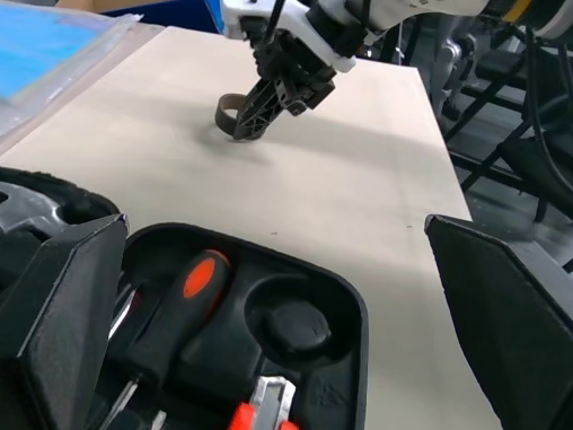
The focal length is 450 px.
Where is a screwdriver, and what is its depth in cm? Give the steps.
Pixel: (188, 303)
Opposite edges: (127, 353), (164, 378)
Apparent size = √((164 − 127)² + (378 − 353)²) = 45 px
True size ≈ 2.0 cm
Depth = focal length × true size / apparent size = 450 × 2.0 / 45 = 20.0 cm
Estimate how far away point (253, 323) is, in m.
0.23
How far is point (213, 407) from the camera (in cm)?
19.6
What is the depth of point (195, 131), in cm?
40.8
